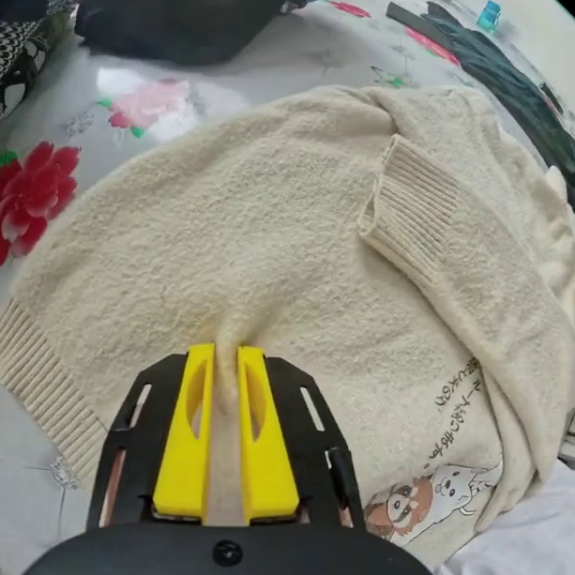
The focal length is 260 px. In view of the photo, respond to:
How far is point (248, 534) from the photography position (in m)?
0.04

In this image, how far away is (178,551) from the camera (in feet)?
0.10

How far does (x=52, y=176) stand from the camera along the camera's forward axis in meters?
0.15

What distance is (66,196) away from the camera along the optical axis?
0.15 metres

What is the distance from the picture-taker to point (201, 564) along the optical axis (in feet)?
0.10
